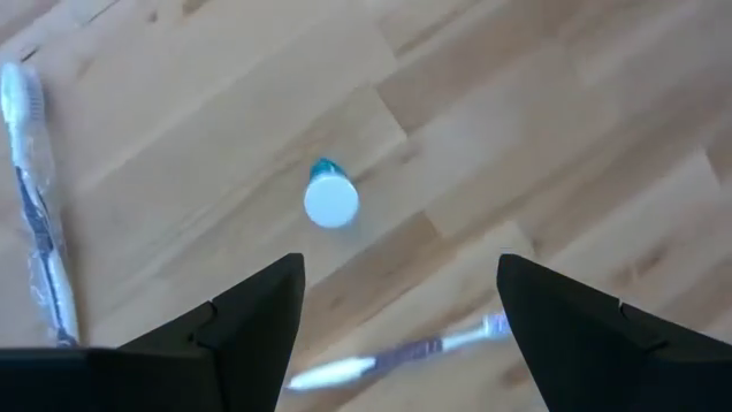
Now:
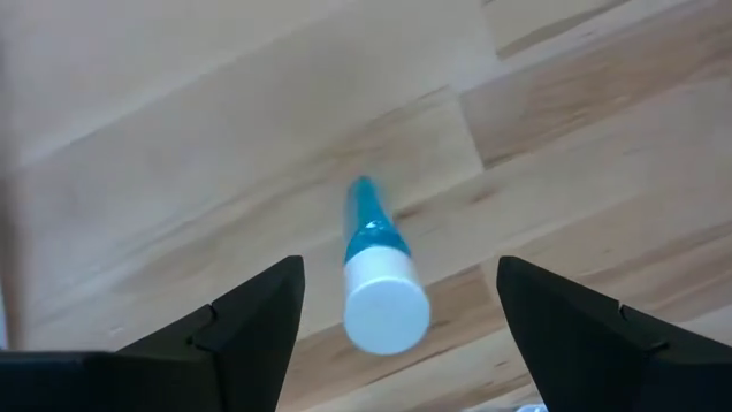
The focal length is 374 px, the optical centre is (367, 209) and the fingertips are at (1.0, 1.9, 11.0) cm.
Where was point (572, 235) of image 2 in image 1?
[482, 176]
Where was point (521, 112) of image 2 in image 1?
[422, 90]
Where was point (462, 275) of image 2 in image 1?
[410, 222]
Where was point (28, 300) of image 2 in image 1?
[91, 300]
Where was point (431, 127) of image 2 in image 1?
[360, 112]
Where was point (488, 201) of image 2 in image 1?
[415, 161]
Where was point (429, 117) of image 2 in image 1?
[358, 106]
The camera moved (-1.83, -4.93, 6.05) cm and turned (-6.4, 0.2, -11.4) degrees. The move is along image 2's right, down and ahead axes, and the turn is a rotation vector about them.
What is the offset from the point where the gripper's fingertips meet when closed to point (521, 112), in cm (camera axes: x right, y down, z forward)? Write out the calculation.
Same point in image 1: (422, 90)
Lens distortion: small
With the camera's turn undone = (422, 90) rotated by (6.4, -0.2, 11.4) degrees = (451, 56)
Disparity in x = 451 − 521 = -70 px
Pixels from centre = 451 − 367 = 84 px
Depth = (focal length × move right − pixels from centre × move ahead) / disparity = (374 × (-1.83) − 84 × 6.05) / (-70) = (-684.42 − 508.2) / (-70) = -1192.62 / (-70) = 17.0 cm
Right of the camera = (x − centre x) × depth / focal length = (521 − 367) × 17.0 / 374 = 7.0 cm
Down from the camera = (y − centre y) × depth / focal length = (112 − 209) × 17.0 / 374 = -4.4 cm
From the fingertips = (right, down, depth) − fingertips = (7.0, -4.4, 17.0) − (1.0, 1.9, 11.0) = (6.0, -6.3, 6.0) cm
Would the fingertips close on that exact spot? no
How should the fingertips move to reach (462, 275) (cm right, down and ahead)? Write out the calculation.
Same point in image 1: (410, 222)
Lens distortion: small
With the camera's turn undone = (410, 222) rotated by (6.4, -0.2, 11.4) degrees = (409, 189)
Disparity in y = 189 − 275 = -86 px
Pixels from centre = 189 − 209 = -20 px
Depth = (focal length × move down − pixels from centre × move ahead) / disparity = (374 × (-4.93) − (-20) × 6.05) / (-86) = (-1843.82 − (-121)) / (-86) = -1722.82 / (-86) = 20.0 cm
Right of the camera = (x − centre x) × depth / focal length = (462 − 367) × 20.0 / 374 = 5.1 cm
Down from the camera = (y − centre y) × depth / focal length = (275 − 209) × 20.0 / 374 = 3.5 cm
From the fingertips = (right, down, depth) − fingertips = (5.1, 3.5, 20.0) − (1.0, 1.9, 11.0) = (4.1, 1.6, 9.0) cm
Would the fingertips close on that exact spot? no
